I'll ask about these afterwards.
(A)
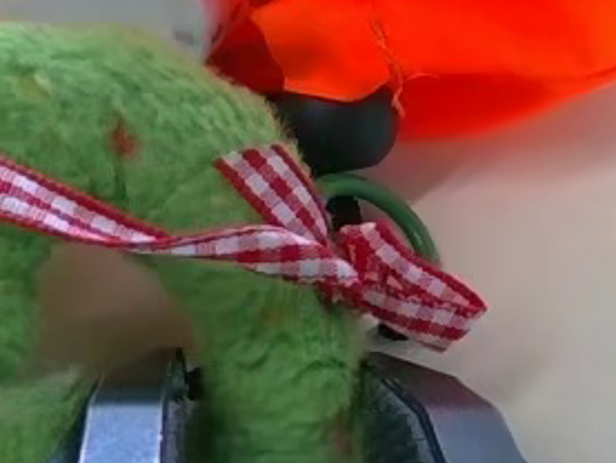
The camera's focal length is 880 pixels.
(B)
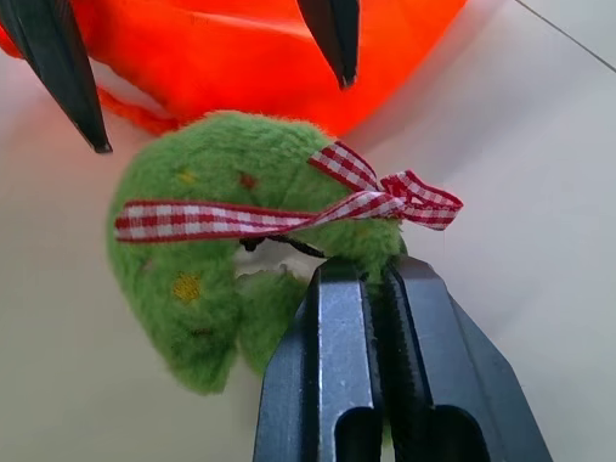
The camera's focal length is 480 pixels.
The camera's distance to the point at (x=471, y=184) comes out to 167 mm.
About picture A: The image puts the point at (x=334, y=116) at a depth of 118 mm.
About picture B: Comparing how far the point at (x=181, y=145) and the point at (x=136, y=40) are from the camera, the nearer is the point at (x=181, y=145).
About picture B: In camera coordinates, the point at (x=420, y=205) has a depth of 99 mm.
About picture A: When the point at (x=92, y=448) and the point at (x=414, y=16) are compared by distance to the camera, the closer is the point at (x=92, y=448).
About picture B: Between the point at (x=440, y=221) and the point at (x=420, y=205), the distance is 7 mm.
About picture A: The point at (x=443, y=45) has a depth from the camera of 116 mm.
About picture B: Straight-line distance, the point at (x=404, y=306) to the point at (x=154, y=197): 51 mm.
